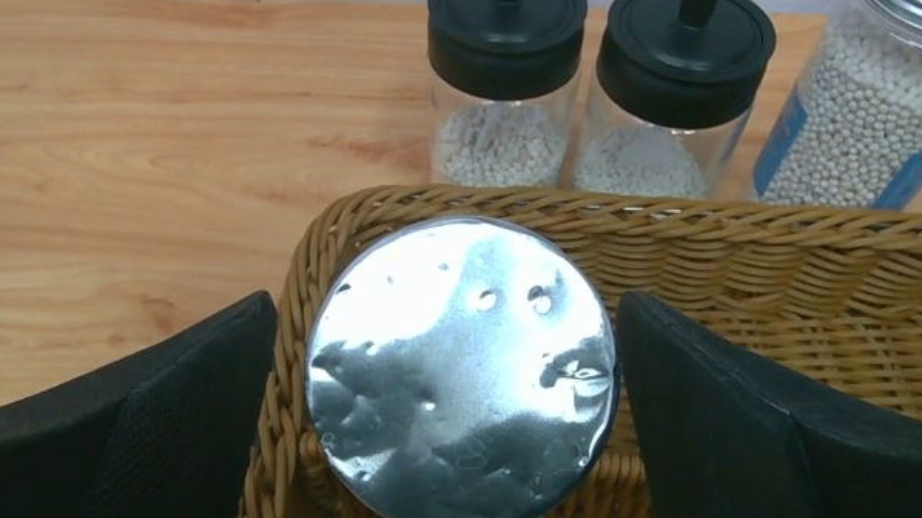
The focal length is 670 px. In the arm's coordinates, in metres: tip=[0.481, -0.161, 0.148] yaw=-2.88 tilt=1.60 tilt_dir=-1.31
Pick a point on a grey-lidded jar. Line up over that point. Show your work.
Grey-lidded jar: at (463, 370)
Where the gripper would land: (446, 299)
Gap right in the picture ~ 0.004 m
Gap up in the picture ~ -0.027 m
Picture right, in the arm's axes = (cos(yaw), sin(yaw)) = (cos(-2.88), sin(-2.88)) = (-0.966, -0.259)
Picture up, in the arm's axes = (-sin(yaw), cos(yaw)) = (0.259, -0.966)
Move = gap right * picture right + gap up * picture up = 0.004 * (-0.966, -0.259) + (-0.027) * (0.259, -0.966) = (-0.011, 0.025) m
Target = tip + move = (0.481, -0.161) + (-0.011, 0.025) = (0.470, -0.136) m
Length of the move = sqrt((-0.011)**2 + 0.025**2) = 0.027 m
Already lined up (within 0.02 m)? 0.027 >= 0.02, so no
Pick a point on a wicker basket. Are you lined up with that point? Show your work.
Wicker basket: at (921, 309)
Where the gripper would land: (446, 299)
Gap right in the picture ~ 0.192 m
Gap up in the picture ~ 0.070 m
Picture right, in the arm's axes = (cos(yaw), sin(yaw)) = (cos(-2.88), sin(-2.88)) = (-0.966, -0.259)
Picture up, in the arm's axes = (-sin(yaw), cos(yaw)) = (0.259, -0.966)
Move = gap right * picture right + gap up * picture up = 0.192 * (-0.966, -0.259) + 0.070 * (0.259, -0.966) = (-0.167, -0.117) m
Target = tip + move = (0.481, -0.161) + (-0.167, -0.117) = (0.314, -0.278) m
Length of the move = sqrt((-0.167)**2 + (-0.117)**2) = 0.204 m
Lined up (within 0.02 m)? 0.204 >= 0.02, so no
